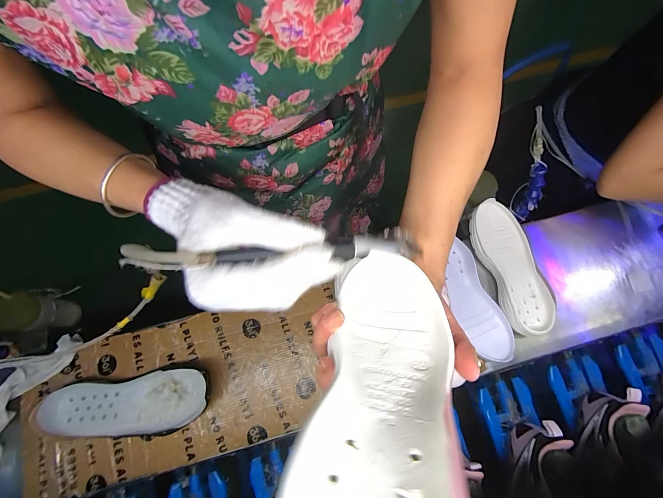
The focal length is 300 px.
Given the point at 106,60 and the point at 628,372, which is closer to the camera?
the point at 106,60

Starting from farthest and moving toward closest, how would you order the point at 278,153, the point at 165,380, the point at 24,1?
the point at 165,380
the point at 278,153
the point at 24,1

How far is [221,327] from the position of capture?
54.0 cm

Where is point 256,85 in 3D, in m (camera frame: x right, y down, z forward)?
(-0.050, -0.108, 0.200)

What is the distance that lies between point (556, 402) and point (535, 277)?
0.769 feet

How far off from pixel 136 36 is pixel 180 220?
0.113 m

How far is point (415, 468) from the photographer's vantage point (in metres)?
0.151

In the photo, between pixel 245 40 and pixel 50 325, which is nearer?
pixel 245 40

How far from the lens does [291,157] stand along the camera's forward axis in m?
0.334

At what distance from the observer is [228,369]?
0.521 metres

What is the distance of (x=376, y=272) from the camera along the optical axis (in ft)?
0.919

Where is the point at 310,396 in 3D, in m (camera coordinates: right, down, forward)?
(-0.036, 0.249, 0.510)

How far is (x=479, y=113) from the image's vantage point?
0.282 metres

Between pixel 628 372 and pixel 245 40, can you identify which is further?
pixel 628 372

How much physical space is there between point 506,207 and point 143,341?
69.6 centimetres

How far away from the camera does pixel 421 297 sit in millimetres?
252

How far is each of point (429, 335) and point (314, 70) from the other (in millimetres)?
204

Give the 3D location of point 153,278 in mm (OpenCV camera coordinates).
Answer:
(-252, 41, 429)

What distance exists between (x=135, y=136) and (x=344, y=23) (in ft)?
1.054

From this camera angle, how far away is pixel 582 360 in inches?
22.05

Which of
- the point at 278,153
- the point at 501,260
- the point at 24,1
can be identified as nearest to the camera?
the point at 24,1

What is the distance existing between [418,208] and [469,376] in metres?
0.157

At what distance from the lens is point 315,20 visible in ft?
0.557
